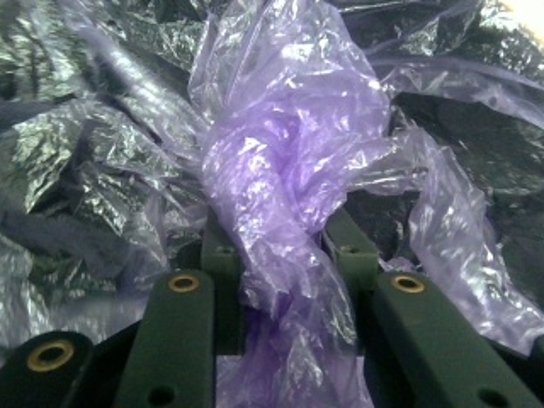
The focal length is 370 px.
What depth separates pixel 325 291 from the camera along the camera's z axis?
0.080 m

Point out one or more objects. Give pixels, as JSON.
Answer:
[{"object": "purple bag", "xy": [288, 179]}]

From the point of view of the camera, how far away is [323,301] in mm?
79

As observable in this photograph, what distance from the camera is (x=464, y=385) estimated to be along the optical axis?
5.3 cm

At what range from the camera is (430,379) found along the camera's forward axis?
0.181ft

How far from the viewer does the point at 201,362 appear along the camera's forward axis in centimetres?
5.6

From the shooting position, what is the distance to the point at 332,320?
0.254ft

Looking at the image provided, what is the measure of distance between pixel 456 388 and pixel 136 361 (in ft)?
0.151

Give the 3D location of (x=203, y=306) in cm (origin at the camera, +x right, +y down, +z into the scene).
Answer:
(-1.3, 1.9, 6.9)

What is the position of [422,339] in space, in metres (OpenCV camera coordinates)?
(0.024, 0.022, 0.062)

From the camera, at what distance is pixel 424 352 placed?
59mm

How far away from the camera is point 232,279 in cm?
8.3
